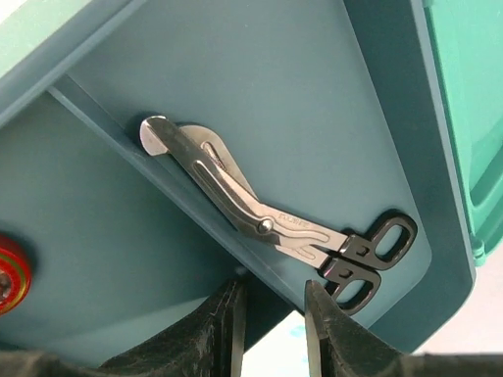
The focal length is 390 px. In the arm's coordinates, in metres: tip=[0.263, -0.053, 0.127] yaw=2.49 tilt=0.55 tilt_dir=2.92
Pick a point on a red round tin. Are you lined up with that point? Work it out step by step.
Red round tin: pixel (1, 269)
Going straight down, the gripper lands at: (273, 288)
Gap right in the picture ≈ -0.075 m
Gap up in the picture ≈ 0.042 m
Picture right, in the arm's axes = (cos(yaw), sin(yaw)) = (cos(2.49), sin(2.49)) = (-0.795, 0.606)
Picture up, in the arm's axes = (-sin(yaw), cos(yaw)) = (-0.606, -0.795)
Move = gap right * picture right + gap up * picture up = -0.075 * (-0.795, 0.606) + 0.042 * (-0.606, -0.795) = (0.034, -0.079) m
Goal = tip + move = (0.263, -0.053) + (0.034, -0.079) = (0.297, -0.132) m
Distance to move = sqrt(0.034^2 + (-0.079)^2) = 0.086 m
Lined up (within 0.02 m)? 0.086 >= 0.02, so no
